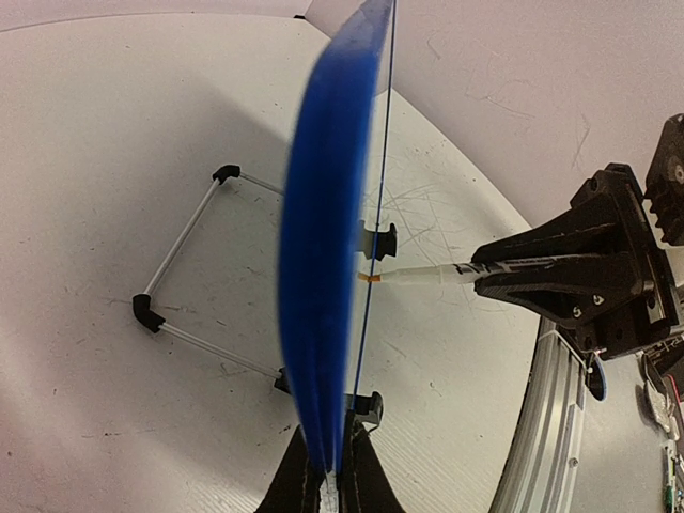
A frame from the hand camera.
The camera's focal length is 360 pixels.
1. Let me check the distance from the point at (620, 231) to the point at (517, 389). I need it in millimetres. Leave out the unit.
258
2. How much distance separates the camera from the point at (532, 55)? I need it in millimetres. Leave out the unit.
538
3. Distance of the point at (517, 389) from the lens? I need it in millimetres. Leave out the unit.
337
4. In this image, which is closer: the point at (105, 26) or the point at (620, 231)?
point at (620, 231)
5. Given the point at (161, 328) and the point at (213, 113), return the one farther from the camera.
point at (213, 113)
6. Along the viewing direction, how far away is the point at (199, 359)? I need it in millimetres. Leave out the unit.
205
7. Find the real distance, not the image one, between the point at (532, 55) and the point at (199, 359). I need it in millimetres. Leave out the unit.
705
